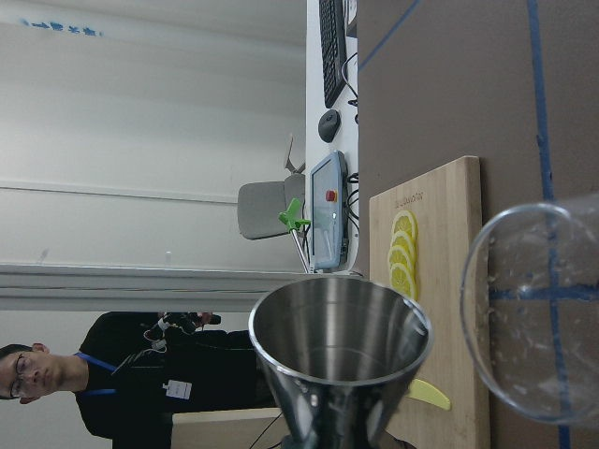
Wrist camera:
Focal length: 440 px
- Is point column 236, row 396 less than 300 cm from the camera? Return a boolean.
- true
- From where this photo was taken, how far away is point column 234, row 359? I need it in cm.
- Along the camera's viewing axis, point column 234, row 359 is 163.6 cm out.
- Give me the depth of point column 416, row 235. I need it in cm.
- Point column 416, row 235 appears at a camera distance of 53.1 cm.
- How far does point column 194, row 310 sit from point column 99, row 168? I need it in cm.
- A straight line from point column 99, row 168 to point column 194, row 310 would be 212.6 cm long.
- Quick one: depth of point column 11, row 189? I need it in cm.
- The depth of point column 11, row 189 is 233.3 cm.
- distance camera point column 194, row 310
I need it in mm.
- Point column 194, row 310 has a depth from the camera of 633 mm.
